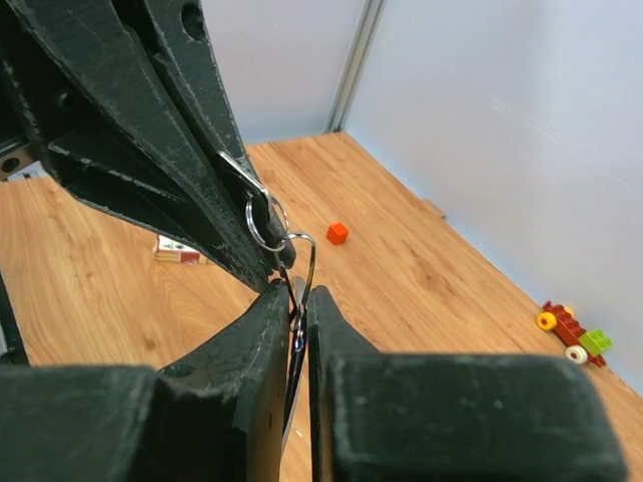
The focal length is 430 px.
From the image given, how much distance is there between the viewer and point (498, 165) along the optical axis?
2.476ft

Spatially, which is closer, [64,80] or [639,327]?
[64,80]

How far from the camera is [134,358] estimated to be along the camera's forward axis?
48.0cm

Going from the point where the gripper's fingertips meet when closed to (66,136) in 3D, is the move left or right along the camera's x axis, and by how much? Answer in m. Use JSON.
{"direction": "left", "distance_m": 0.070}

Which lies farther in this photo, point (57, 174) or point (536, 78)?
point (536, 78)

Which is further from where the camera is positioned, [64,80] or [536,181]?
[536,181]

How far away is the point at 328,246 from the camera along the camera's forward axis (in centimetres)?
70.5

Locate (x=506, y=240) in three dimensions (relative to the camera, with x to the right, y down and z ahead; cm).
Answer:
(33.4, -0.1, 77.7)

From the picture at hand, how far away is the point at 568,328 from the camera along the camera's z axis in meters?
0.678

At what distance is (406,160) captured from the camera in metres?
0.912

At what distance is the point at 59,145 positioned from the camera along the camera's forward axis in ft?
0.420

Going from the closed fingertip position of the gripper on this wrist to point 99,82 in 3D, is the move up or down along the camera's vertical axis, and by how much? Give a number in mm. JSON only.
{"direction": "up", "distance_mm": 54}

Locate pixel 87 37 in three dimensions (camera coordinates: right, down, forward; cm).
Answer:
(-5.3, -4.6, 9.5)

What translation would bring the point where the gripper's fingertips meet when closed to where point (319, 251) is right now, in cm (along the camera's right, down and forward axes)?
(0.6, 0.0, 54.3)

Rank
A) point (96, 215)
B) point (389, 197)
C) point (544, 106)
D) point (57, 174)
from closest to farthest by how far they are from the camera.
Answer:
point (57, 174) < point (96, 215) < point (544, 106) < point (389, 197)

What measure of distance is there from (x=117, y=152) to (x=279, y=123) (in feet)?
2.780

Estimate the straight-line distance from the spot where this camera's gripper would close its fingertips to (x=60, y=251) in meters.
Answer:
0.527

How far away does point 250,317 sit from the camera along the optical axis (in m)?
0.106

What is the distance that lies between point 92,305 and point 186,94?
0.481m

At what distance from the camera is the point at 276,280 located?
141 mm

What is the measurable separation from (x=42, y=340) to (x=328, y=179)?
54.9cm

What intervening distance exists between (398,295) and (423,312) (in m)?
0.045

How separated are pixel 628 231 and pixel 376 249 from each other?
37.0 centimetres

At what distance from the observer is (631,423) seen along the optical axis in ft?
2.002

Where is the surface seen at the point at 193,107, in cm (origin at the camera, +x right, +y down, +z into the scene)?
(-3.5, -3.6, 11.6)

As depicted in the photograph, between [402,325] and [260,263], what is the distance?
522mm

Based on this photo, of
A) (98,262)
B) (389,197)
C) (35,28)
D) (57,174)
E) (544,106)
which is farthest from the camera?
(389,197)
